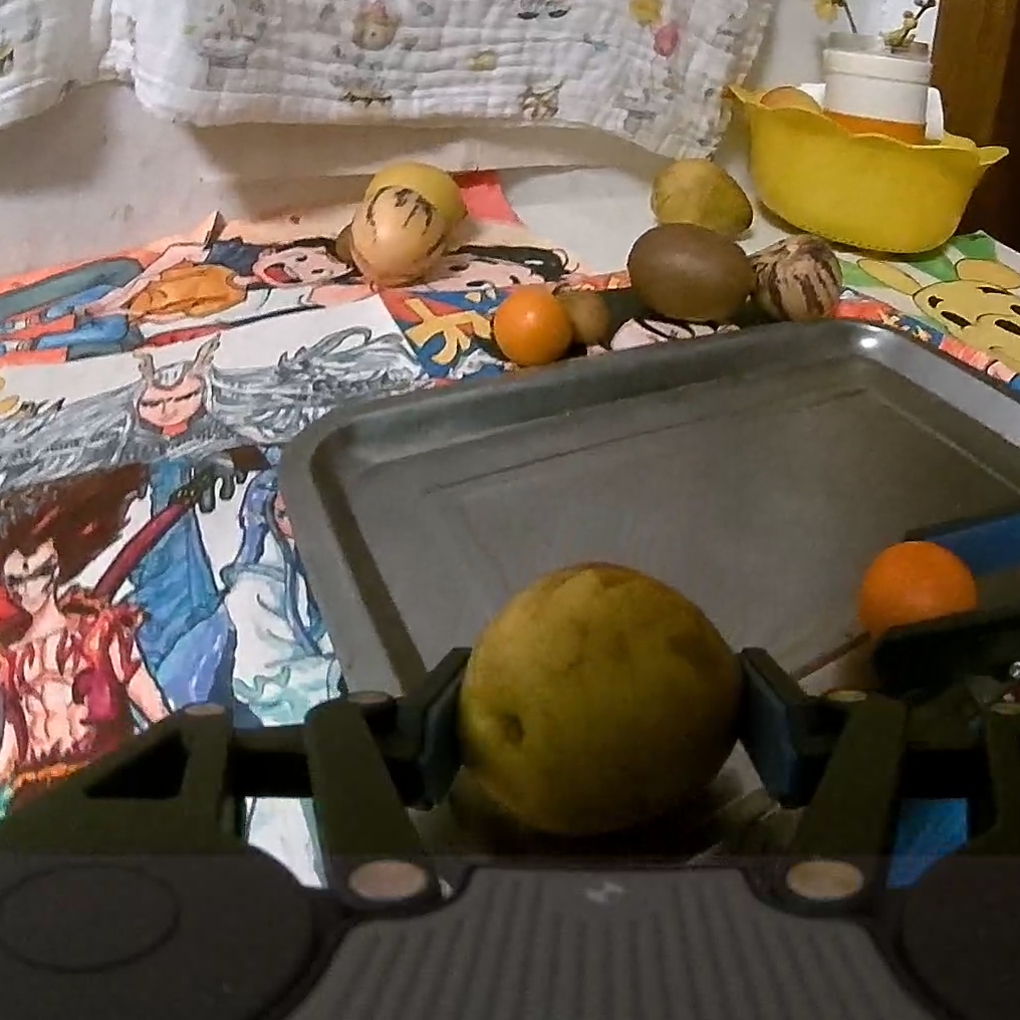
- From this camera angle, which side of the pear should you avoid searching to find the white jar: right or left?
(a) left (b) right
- (a)
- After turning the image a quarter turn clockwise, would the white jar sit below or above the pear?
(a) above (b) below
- (b)
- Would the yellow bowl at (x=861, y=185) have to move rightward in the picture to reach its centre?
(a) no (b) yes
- (a)
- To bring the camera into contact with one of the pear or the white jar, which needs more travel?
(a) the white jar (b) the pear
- (a)
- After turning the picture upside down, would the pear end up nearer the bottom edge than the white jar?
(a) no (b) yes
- (a)
